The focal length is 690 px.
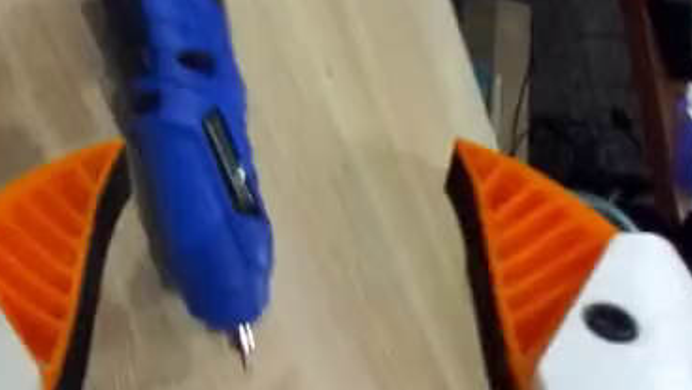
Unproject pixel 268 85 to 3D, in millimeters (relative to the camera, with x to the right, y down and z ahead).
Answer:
(-27, -38, 237)

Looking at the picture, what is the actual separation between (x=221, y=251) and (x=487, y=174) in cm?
7.0

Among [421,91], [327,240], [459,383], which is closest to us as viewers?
[327,240]

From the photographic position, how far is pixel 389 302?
31.6 cm

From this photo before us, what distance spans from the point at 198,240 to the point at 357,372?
0.151m

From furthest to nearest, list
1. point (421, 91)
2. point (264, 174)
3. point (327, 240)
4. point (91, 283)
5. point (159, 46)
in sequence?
point (421, 91) → point (327, 240) → point (264, 174) → point (159, 46) → point (91, 283)

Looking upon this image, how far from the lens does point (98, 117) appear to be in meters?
0.190

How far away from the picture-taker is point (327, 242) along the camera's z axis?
10.86 inches

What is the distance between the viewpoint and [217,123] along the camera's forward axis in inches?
6.97

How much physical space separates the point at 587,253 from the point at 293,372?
0.160m

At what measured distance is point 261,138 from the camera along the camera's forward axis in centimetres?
23.9

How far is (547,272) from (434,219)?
0.191 metres

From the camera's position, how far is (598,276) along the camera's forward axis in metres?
0.134

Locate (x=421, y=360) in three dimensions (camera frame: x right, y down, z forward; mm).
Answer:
(35, 80, 347)

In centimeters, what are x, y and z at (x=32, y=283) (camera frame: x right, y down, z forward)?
(-6.0, 1.7, 12.7)

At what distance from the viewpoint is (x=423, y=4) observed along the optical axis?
29.1 centimetres

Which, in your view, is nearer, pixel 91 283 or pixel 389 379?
pixel 91 283

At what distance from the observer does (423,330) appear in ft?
1.120

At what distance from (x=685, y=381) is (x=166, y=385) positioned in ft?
0.538

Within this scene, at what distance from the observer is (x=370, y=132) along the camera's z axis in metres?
0.282

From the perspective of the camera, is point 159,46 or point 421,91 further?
point 421,91

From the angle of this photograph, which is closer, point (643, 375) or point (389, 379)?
point (643, 375)

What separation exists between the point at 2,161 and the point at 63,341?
0.251 ft
